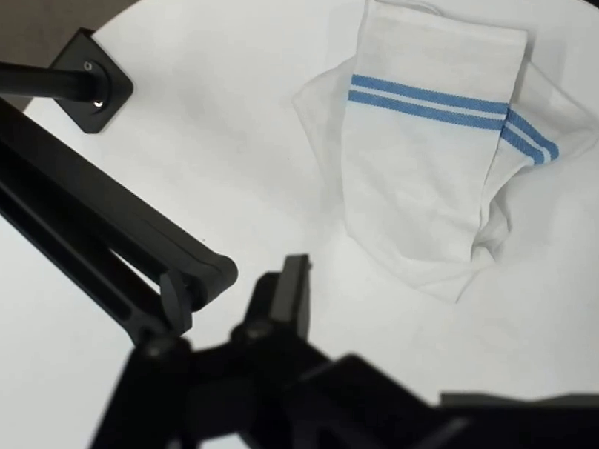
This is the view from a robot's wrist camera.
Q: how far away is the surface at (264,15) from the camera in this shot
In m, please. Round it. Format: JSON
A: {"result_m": 0.53}
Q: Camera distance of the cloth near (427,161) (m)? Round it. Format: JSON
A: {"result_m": 0.50}
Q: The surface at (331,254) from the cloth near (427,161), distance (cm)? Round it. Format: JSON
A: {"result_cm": 13}
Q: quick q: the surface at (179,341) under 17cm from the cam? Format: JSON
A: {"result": true}
